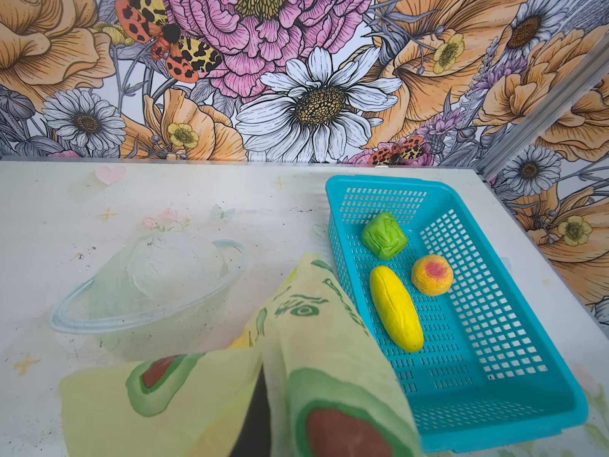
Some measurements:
> What distance is pixel (544, 72) from the camera at?
60.5 centimetres.
> What distance is pixel (358, 106) from the camera at?
55.4 centimetres.
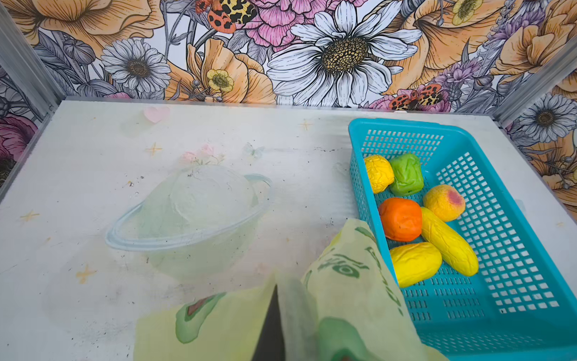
> What distance is pixel (436, 253) from the camera at?
39.7 centimetres.
> What distance is pixel (72, 137) from the camera at?
45.5 centimetres.
